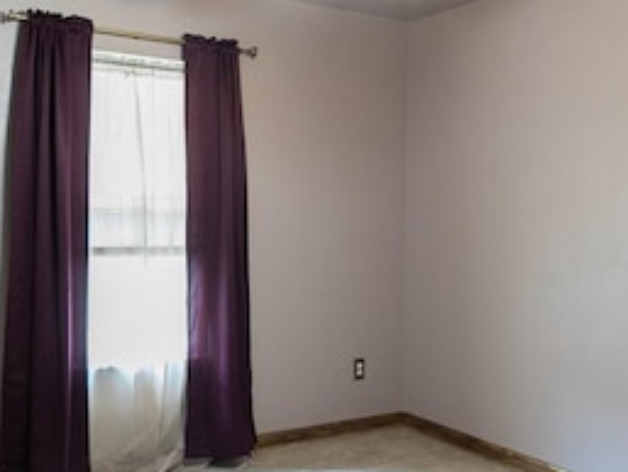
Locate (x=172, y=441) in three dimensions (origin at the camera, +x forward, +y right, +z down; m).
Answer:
(3.50, -0.70, 0.98)

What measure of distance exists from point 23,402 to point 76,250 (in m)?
0.68

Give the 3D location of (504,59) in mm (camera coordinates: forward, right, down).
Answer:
(3770, 946, -898)

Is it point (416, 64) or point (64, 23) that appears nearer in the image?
point (64, 23)

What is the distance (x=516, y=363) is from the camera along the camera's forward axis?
12.3 feet

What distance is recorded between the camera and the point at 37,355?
303 cm

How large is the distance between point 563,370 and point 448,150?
1.29 metres

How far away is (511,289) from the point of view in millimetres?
3774

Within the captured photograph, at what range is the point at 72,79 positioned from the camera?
10.2 ft

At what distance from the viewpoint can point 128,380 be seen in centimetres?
340

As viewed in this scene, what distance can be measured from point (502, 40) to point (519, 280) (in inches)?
47.7

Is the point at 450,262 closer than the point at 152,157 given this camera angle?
No

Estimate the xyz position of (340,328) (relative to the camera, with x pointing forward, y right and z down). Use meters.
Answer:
(4.15, 0.13, 0.51)

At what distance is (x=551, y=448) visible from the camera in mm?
3583

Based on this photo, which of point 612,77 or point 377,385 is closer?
point 612,77

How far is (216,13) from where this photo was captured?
3.60 metres

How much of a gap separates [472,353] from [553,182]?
1.01 meters

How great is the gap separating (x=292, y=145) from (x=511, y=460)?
1.93 metres

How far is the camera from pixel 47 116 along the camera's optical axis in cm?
305

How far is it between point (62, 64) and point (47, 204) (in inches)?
24.4

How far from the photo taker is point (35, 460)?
3.02 meters
